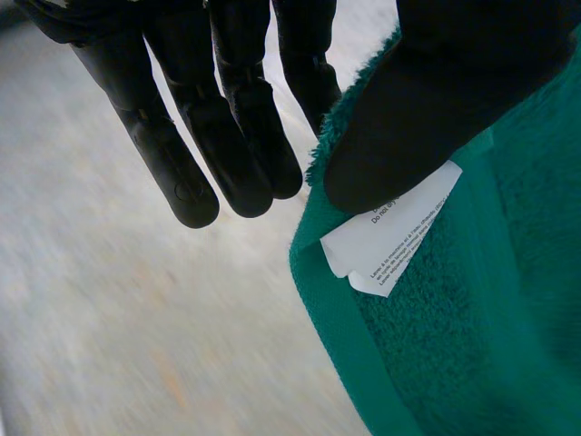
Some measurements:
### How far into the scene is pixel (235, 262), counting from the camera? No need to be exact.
about 60 centimetres

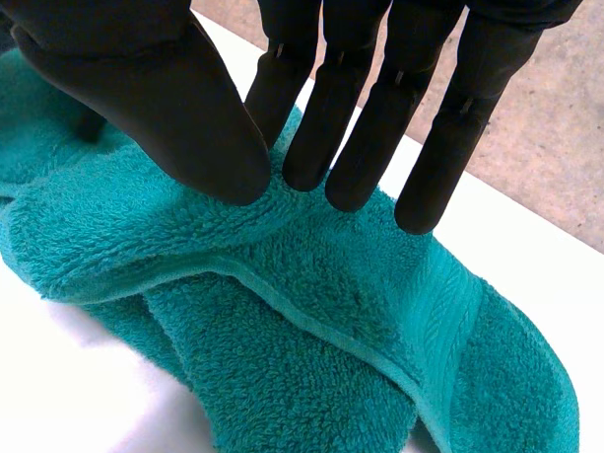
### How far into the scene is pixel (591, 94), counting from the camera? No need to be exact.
about 51 centimetres

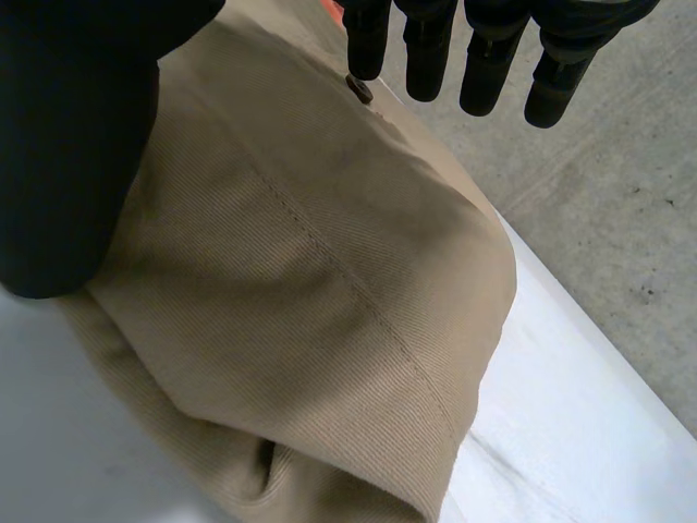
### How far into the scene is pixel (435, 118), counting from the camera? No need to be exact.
about 75 centimetres

